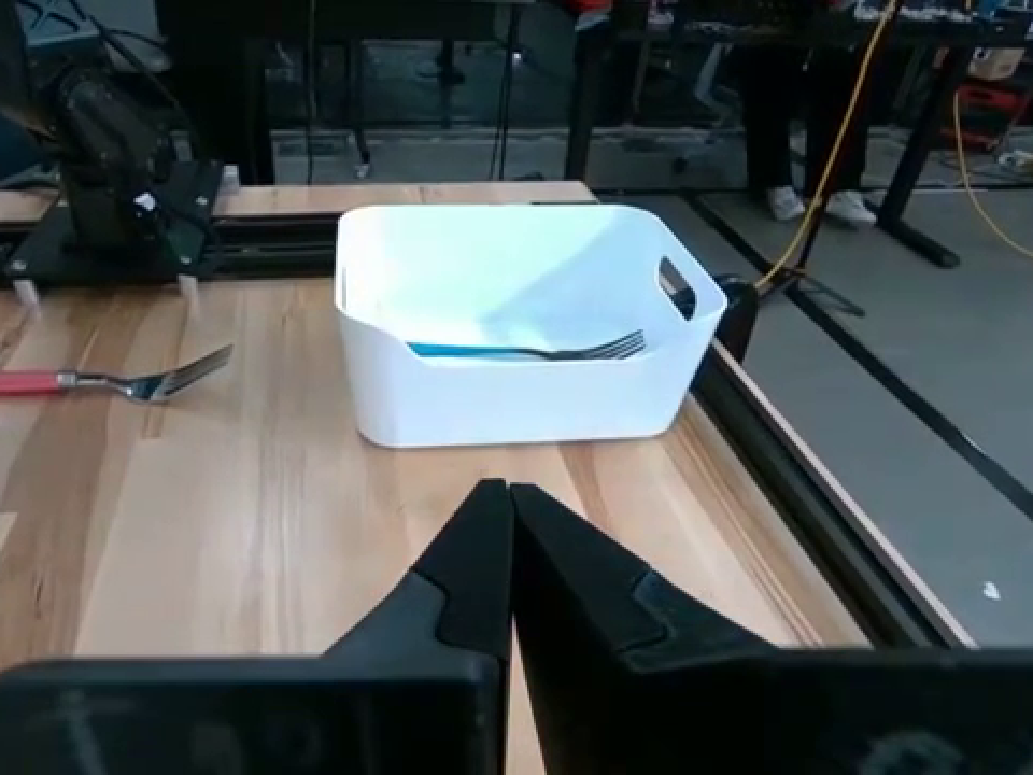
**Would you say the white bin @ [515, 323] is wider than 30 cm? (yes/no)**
No

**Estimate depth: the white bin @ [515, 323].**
Around 467 mm

